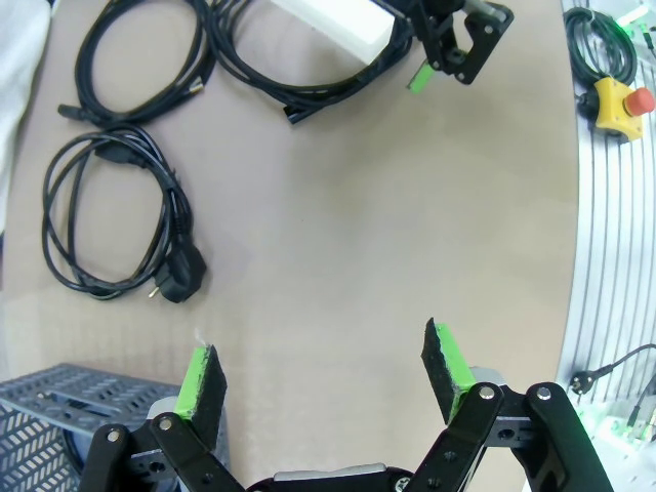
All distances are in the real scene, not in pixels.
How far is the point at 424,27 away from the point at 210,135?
0.646 feet

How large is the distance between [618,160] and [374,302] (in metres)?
0.46

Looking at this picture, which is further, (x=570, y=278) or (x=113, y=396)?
(x=570, y=278)

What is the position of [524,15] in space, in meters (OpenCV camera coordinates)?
(0.203, -0.245, 0.294)

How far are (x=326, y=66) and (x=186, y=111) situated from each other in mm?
131

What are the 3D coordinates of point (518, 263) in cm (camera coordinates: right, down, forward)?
(16.6, 1.1, 29.8)

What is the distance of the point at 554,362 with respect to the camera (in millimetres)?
299

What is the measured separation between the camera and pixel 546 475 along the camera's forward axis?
0.231 ft

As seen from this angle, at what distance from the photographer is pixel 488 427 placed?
80 mm

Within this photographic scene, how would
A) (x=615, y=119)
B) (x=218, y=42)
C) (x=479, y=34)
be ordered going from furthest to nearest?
(x=615, y=119), (x=218, y=42), (x=479, y=34)

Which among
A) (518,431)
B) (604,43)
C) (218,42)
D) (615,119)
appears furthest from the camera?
(604,43)

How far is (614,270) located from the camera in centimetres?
43.7

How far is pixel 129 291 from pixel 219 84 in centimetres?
20.3

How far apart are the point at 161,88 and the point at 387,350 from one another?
1.020 feet

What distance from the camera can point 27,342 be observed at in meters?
0.30

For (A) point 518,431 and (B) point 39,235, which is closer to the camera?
(A) point 518,431

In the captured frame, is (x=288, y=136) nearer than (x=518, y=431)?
No

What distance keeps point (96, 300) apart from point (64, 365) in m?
0.08

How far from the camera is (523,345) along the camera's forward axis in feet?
0.98

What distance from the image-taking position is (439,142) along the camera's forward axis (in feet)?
0.97

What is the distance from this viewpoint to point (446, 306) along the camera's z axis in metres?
0.30

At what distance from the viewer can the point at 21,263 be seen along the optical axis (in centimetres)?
30.4

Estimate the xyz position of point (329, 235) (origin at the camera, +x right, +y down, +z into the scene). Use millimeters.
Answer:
(1, -13, 299)
